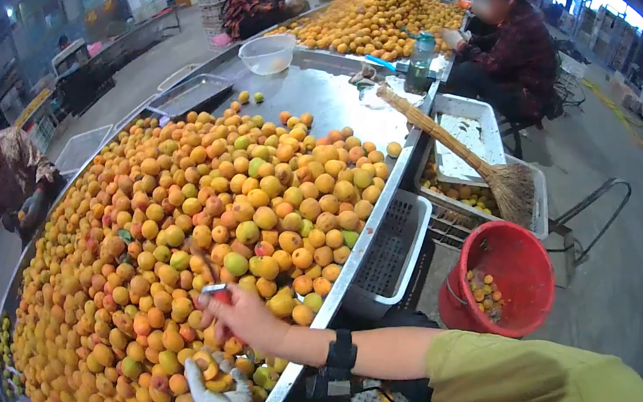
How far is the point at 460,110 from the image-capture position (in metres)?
0.919

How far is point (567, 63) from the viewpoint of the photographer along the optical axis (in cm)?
108.7

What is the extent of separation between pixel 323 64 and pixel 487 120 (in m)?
0.724

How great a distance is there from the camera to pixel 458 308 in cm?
62.2

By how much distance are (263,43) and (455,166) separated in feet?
3.268

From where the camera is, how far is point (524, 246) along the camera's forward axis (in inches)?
25.02

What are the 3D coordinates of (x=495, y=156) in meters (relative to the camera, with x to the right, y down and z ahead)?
(0.616, -0.153, 0.786)

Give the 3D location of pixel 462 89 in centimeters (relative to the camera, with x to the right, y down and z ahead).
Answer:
(64.1, -50.3, 100.8)

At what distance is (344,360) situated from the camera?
290mm

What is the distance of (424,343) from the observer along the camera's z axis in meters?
0.283

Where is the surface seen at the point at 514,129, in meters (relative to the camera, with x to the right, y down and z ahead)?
(1.042, -0.378, 1.122)

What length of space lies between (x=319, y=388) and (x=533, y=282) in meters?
0.751

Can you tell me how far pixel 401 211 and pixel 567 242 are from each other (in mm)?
982

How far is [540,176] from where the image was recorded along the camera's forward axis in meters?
0.768

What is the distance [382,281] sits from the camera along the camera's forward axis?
0.889 metres

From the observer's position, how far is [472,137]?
35.41 inches
